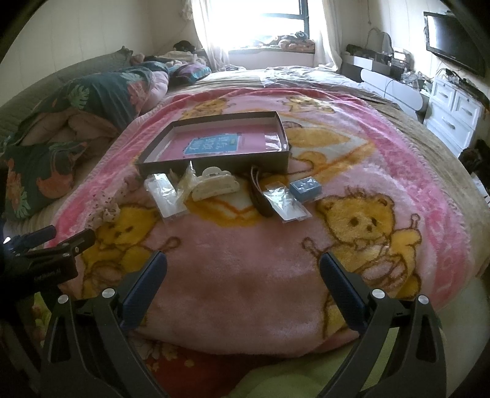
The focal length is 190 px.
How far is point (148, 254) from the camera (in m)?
0.22
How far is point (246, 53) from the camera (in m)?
2.17
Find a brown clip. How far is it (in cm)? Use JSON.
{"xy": [260, 199], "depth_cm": 25.7}
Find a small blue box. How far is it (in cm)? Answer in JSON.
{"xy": [306, 188], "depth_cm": 25.8}
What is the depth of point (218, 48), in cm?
202.6
